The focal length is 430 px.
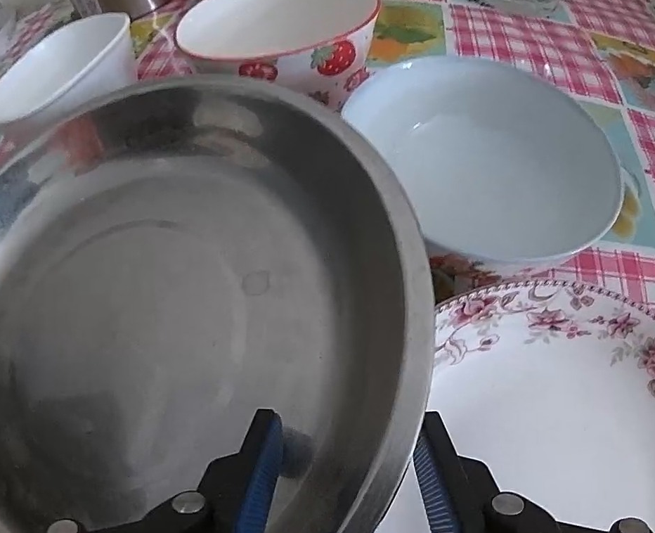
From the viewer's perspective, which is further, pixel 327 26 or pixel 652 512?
pixel 327 26

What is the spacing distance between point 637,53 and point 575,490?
14.05 inches

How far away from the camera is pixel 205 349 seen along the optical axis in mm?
146

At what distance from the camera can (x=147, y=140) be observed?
0.606 feet

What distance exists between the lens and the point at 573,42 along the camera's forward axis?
0.275 meters

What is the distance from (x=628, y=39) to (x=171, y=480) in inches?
18.05

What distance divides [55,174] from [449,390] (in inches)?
8.12

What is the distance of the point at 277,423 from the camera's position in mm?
111

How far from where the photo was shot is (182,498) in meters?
0.075

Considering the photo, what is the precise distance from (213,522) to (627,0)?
567mm

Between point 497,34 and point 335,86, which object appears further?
point 497,34

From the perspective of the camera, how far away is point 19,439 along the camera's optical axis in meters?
0.132

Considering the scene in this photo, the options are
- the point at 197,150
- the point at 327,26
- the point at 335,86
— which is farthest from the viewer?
the point at 327,26

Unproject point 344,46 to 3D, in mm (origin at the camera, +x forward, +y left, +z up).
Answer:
(185, -7, 104)

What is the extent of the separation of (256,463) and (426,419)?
0.148ft

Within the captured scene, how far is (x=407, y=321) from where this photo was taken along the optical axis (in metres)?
0.110

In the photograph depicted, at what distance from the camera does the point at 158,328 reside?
0.498ft

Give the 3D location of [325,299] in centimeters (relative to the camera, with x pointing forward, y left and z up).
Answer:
(14.7, 0.1, -1.1)

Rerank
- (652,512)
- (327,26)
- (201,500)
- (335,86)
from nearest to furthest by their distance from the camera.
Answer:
(201,500), (652,512), (335,86), (327,26)

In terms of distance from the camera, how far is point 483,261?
125 mm

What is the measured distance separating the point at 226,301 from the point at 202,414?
42mm

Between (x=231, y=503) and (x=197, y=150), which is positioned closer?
(x=231, y=503)

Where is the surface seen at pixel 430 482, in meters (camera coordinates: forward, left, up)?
(0.089, -0.024, -0.050)
